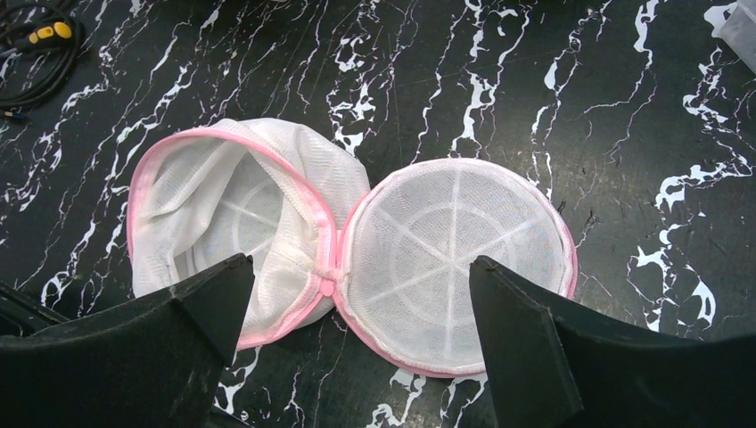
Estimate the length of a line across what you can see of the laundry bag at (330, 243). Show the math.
Actual span ~ 32.4 cm
Edges: (128, 214), (575, 280)
Span in pixels = sqrt((575 - 128)**2 + (280 - 214)**2) = 452 px
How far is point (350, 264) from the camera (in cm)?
26.6
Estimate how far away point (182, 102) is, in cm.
40.6
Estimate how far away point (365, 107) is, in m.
0.348
